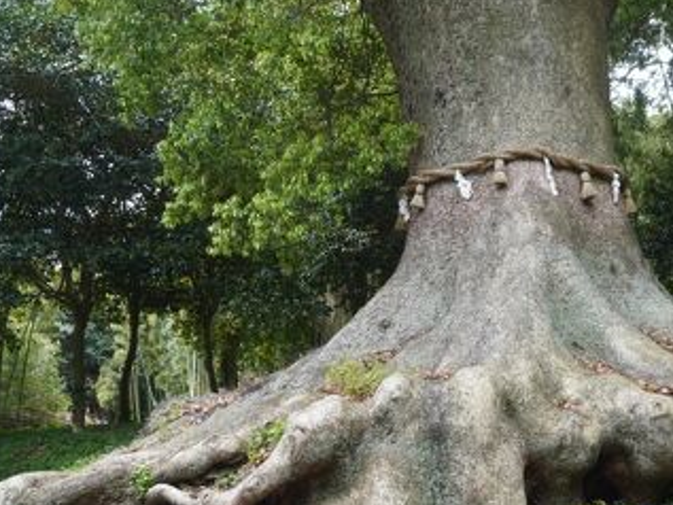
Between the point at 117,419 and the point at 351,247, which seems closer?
the point at 351,247

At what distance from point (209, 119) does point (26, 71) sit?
9.57 metres

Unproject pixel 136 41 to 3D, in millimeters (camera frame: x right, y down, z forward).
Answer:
(-1830, -1960, 10120)

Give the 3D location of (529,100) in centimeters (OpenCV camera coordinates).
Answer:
(170, -133, 916)

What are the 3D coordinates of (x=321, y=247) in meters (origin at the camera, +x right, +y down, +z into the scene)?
(-0.21, -0.08, 16.46)

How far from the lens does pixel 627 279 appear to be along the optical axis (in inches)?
346

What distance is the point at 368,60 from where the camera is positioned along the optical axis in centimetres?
1296

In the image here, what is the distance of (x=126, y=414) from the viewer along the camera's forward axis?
23.5 meters

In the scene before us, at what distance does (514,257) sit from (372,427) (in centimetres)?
210

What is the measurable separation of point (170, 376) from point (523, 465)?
103 ft

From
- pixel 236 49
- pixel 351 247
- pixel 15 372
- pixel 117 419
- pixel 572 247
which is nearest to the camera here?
pixel 572 247

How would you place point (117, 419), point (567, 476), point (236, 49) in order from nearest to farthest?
point (567, 476), point (236, 49), point (117, 419)

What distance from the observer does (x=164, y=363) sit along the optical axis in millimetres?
36639

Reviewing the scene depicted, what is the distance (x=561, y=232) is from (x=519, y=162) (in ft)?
2.38

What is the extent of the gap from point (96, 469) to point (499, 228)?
11.8 ft

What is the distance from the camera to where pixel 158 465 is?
7501 millimetres

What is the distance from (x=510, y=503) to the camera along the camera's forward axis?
21.3 feet

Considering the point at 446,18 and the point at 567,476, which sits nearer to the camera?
the point at 567,476

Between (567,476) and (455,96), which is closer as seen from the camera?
(567,476)

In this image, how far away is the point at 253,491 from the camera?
6584 mm

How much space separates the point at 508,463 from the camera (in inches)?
261

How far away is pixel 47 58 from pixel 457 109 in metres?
11.6

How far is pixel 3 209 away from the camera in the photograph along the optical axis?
19.4m
